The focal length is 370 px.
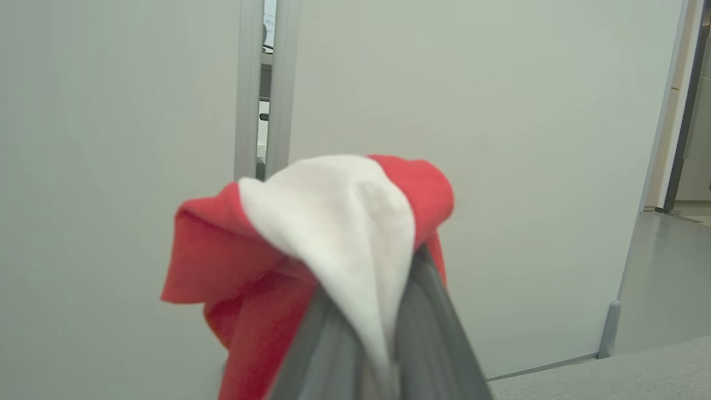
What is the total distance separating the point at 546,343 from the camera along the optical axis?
0.957 m

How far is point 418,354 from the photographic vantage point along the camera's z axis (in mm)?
62

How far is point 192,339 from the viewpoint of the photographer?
64.7 centimetres

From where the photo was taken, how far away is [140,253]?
584 mm

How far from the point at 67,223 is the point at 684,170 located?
463.3cm

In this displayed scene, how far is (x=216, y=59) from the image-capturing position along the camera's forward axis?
54.9 cm

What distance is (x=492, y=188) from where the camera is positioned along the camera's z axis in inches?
30.55

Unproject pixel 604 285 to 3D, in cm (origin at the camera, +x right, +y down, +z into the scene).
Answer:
(66.9, 23.2, 98.5)

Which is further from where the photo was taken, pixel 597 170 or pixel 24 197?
pixel 597 170

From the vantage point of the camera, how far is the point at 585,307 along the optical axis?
97.9cm

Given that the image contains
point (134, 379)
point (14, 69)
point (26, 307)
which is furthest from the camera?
point (134, 379)

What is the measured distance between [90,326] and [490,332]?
0.784m

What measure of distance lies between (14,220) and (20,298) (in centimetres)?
11.7

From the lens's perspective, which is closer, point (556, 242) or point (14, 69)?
point (14, 69)

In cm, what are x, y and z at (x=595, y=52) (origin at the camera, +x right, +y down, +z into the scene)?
(53.6, -32.7, 77.9)

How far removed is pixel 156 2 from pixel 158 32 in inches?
1.57

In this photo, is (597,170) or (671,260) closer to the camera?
(597,170)

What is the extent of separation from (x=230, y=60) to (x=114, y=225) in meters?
0.300

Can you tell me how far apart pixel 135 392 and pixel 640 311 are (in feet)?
6.218

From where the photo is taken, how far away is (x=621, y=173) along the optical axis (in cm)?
90.1

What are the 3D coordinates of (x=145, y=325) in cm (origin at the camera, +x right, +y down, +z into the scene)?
(-33.4, 20.0, 61.4)

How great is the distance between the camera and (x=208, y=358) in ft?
2.181

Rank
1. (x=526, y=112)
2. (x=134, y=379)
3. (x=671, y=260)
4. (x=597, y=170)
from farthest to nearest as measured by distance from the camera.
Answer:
(x=671, y=260) > (x=597, y=170) > (x=526, y=112) > (x=134, y=379)
